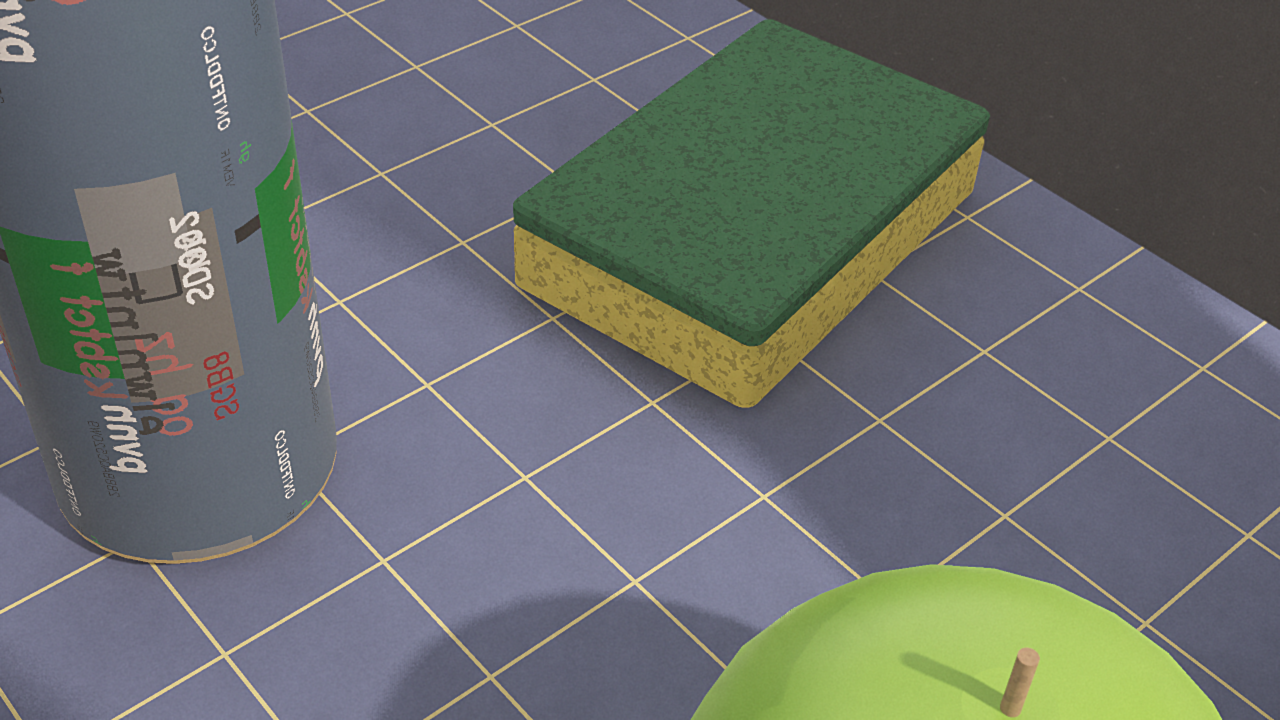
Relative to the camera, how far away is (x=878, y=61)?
2.014m

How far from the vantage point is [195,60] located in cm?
21.7

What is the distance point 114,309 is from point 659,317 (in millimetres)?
115

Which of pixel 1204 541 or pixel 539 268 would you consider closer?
pixel 1204 541

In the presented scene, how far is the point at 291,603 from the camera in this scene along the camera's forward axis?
11.01 inches

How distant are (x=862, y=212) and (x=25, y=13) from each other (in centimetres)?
18.0

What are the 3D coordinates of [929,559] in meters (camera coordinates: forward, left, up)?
(0.292, -0.054, -0.037)

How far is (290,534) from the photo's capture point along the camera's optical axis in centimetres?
29.1

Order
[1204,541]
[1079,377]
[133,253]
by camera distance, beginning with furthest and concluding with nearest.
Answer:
1. [1079,377]
2. [1204,541]
3. [133,253]

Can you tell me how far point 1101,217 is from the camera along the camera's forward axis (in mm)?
1792

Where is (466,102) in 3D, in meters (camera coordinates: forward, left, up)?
(0.395, 0.044, 0.065)

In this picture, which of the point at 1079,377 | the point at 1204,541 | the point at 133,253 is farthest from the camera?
the point at 1079,377

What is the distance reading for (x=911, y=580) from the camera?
20.3 cm

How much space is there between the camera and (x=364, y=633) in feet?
0.904

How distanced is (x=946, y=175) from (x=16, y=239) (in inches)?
8.02

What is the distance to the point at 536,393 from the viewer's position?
0.320m

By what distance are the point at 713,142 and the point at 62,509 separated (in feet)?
0.511

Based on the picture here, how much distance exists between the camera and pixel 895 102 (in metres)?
0.359

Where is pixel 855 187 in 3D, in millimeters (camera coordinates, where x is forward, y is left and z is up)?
(335, -46, 37)

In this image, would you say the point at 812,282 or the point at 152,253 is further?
the point at 812,282

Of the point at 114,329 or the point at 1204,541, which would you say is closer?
the point at 114,329

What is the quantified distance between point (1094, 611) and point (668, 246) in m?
0.140

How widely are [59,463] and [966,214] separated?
0.691ft
